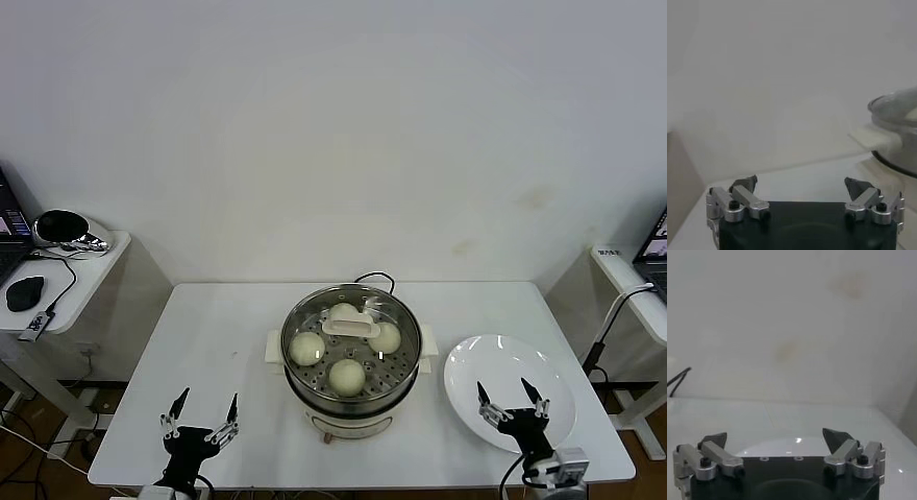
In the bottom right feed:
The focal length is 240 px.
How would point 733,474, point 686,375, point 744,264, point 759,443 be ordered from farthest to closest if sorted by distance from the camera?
1. point 686,375
2. point 744,264
3. point 759,443
4. point 733,474

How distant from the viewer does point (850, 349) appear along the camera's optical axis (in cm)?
67.6

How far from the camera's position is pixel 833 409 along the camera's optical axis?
676mm

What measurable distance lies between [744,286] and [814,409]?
36.9 cm

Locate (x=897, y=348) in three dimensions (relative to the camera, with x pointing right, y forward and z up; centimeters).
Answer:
(28.7, 69.2, 7.4)

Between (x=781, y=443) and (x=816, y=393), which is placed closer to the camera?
(x=781, y=443)

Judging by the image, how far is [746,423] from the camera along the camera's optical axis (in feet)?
1.783

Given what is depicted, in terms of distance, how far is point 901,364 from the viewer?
2.322 feet

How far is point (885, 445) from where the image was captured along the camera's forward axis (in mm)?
509

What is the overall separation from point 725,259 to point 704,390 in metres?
0.350

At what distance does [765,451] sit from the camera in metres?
0.417

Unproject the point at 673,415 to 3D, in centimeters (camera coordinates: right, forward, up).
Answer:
(-28.8, 54.6, -9.9)

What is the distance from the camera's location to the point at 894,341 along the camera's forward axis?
68.7 centimetres

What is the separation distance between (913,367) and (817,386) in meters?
0.275

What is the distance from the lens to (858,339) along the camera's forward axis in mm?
672

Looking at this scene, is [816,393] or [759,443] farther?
[816,393]

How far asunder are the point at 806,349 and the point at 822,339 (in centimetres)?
5.0

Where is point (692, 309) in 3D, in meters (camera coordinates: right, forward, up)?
(-0.261, 0.601, 0.172)

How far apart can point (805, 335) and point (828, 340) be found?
0.065 m

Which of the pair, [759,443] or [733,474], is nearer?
[733,474]

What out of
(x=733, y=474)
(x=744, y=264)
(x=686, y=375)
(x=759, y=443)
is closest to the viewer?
(x=733, y=474)

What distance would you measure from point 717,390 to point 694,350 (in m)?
0.127

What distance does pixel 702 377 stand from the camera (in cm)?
64.5
